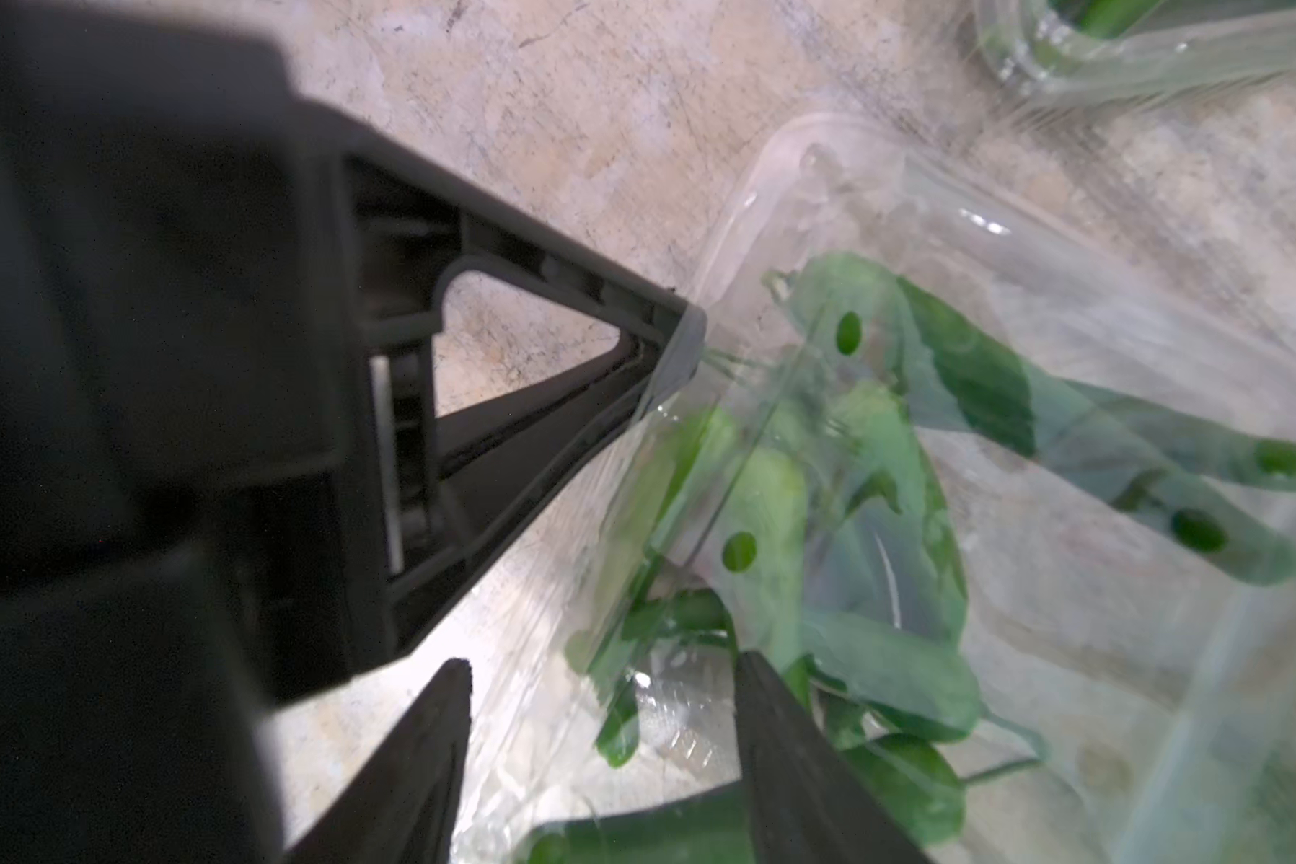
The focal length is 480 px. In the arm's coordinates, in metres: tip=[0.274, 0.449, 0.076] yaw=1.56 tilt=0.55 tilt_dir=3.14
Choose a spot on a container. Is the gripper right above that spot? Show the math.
Container: pixel (966, 482)
Going straight down, the gripper lands at: (604, 599)
Gap right in the image ~ 0.120 m
Gap up in the image ~ 0.036 m
Image right, in the arm's axes = (cos(yaw), sin(yaw)) = (cos(1.56), sin(1.56)) = (0.011, 1.000)
Image up, in the arm's axes = (-sin(yaw), cos(yaw)) = (-1.000, 0.011)
Move = gap right * image right + gap up * image up = 0.120 * (0.011, 1.000) + 0.036 * (-1.000, 0.011) = (-0.035, 0.120) m
New position = tip + move = (0.274, 0.449) + (-0.035, 0.120) = (0.239, 0.569) m
Distance to move = sqrt((-0.035)**2 + 0.120**2) = 0.125 m
Lined up (within 0.02 m)? 0.125 >= 0.02, so no
